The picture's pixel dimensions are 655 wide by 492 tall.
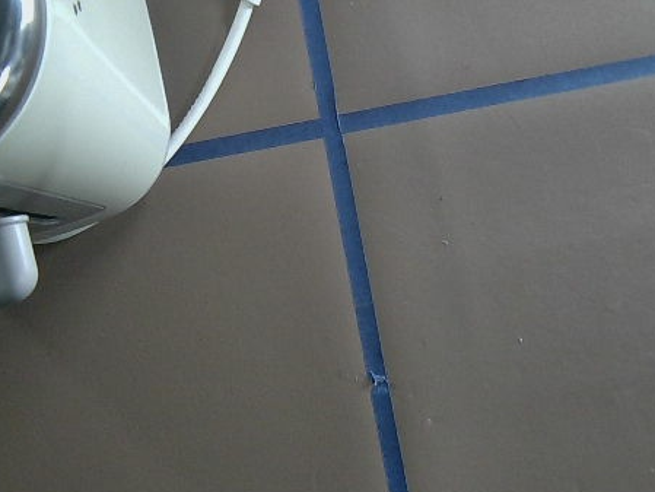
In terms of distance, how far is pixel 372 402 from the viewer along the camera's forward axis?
0.349m

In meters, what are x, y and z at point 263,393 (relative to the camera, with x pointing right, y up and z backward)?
(-0.033, -0.077, -0.348)

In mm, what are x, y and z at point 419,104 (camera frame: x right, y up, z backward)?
(46, 71, -349)

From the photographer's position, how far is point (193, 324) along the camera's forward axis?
0.348 metres

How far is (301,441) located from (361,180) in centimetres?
13.9

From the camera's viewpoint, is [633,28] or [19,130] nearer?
[19,130]

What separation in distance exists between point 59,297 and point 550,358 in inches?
10.06

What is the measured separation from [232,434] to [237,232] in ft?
0.344

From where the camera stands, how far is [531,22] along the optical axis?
0.350m

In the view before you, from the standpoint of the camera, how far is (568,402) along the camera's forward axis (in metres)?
0.350

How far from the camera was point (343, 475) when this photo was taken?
349 mm

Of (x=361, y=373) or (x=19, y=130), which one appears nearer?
(x=19, y=130)

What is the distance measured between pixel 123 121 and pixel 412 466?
223 millimetres

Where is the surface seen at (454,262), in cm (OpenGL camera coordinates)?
(6.5, -0.8, -35.0)

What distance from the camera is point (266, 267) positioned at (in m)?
0.348

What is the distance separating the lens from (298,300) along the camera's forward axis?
13.72 inches

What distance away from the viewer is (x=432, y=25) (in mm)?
349

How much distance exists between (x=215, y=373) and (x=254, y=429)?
0.036m

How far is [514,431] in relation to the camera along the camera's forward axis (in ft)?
1.148

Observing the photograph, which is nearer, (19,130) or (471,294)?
(19,130)

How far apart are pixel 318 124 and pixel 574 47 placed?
0.440 ft
